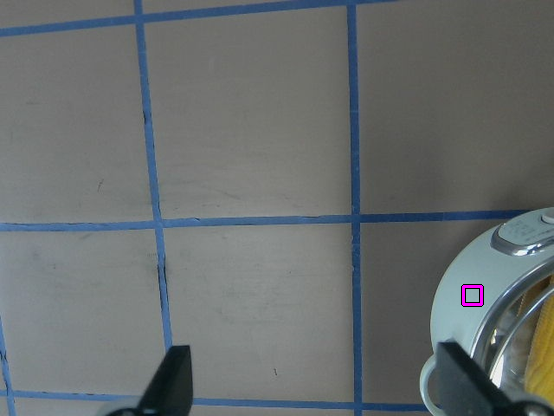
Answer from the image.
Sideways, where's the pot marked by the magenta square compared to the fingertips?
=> Looks like 0.162 meters right.
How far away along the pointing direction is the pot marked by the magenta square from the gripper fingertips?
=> About 0.198 meters along the axis.
